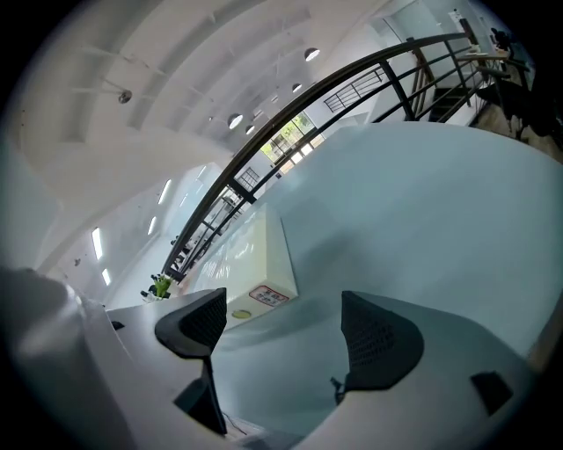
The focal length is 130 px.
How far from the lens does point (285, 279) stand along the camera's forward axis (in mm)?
166

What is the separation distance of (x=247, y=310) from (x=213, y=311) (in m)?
0.128

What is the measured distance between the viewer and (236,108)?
3376 mm

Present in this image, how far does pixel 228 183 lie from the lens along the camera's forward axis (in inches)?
32.42

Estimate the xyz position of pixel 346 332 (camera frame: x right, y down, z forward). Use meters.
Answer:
(0.042, 0.071, 0.069)

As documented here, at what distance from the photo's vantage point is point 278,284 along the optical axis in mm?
148

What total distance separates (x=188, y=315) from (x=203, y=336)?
0.020m

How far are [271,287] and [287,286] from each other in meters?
0.022

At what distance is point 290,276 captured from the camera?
183mm

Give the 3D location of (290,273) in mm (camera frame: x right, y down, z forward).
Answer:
(12, 70, 189)

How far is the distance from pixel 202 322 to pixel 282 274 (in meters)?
0.124

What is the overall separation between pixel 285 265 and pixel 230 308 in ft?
0.334

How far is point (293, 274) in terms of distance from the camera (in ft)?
0.639

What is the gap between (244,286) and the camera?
15.6 centimetres

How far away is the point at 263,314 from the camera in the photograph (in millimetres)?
179

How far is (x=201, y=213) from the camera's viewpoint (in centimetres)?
92.7

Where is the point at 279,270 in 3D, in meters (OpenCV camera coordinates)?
(-0.004, 0.059, 0.172)

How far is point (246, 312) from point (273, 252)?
98 mm
